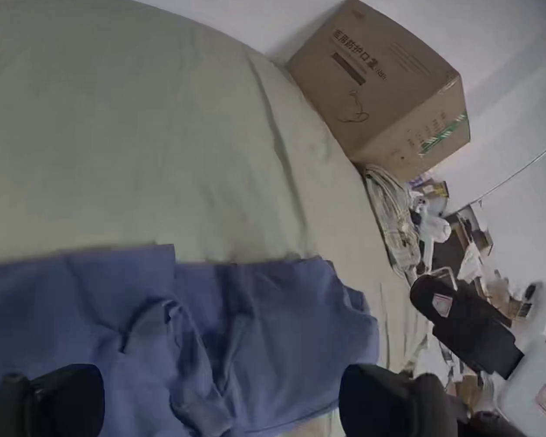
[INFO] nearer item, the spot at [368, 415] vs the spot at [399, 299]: The spot at [368, 415]
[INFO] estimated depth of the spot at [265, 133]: 45.3 centimeters
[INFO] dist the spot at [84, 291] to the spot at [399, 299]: 61.9 centimeters
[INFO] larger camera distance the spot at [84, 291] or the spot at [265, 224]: The spot at [265, 224]
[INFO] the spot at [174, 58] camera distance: 40.9 centimeters
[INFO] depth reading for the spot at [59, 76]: 20.3 centimeters
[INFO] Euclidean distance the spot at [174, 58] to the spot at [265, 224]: 38.8 centimeters
